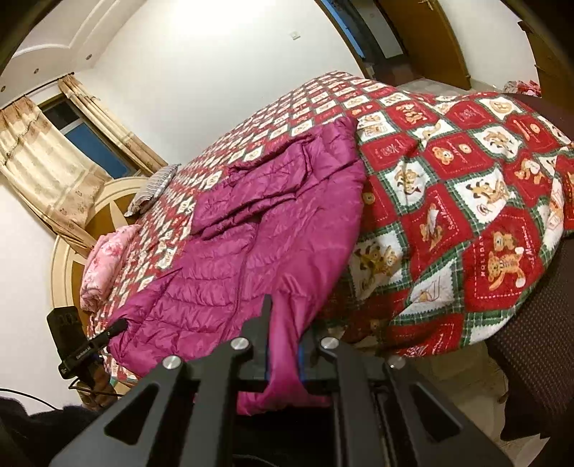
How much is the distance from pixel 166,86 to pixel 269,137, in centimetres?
I'd say 209.8 centimetres.
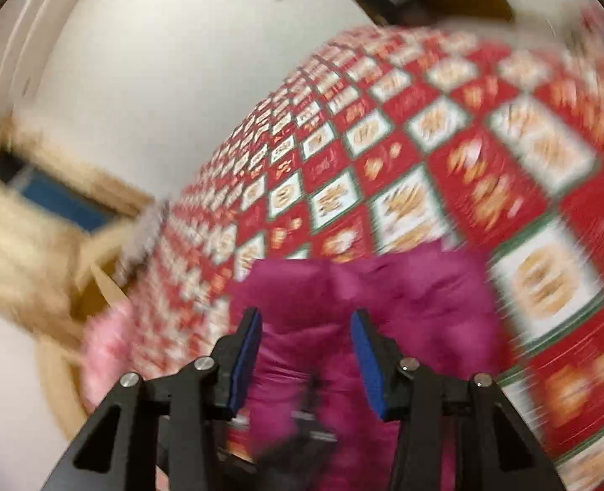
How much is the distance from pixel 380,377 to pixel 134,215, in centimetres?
I'd say 214.9 centimetres.
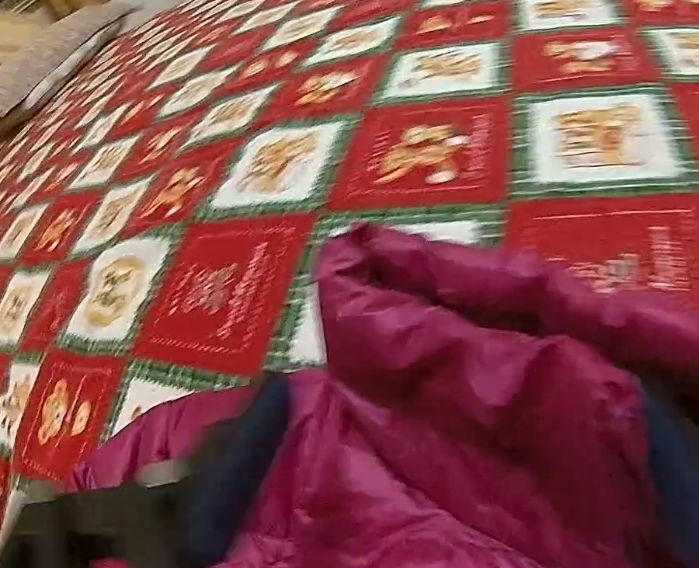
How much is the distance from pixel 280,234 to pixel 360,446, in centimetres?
I'd say 14.2 centimetres.
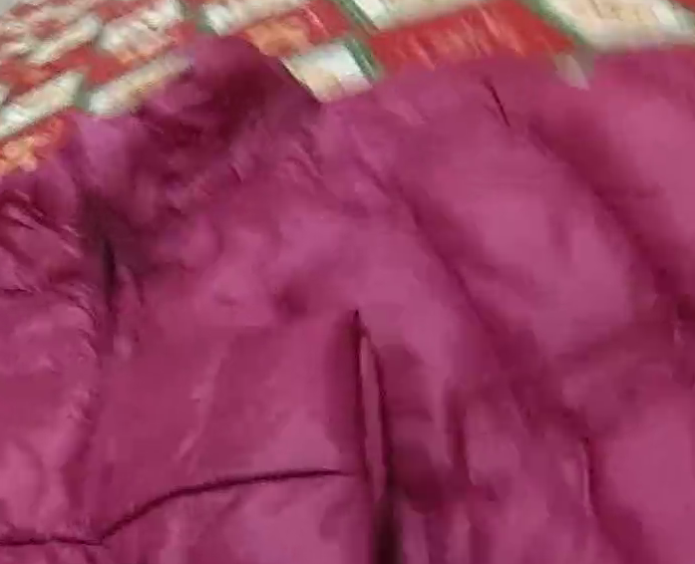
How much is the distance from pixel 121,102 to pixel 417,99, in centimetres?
I'd say 22.7 centimetres.
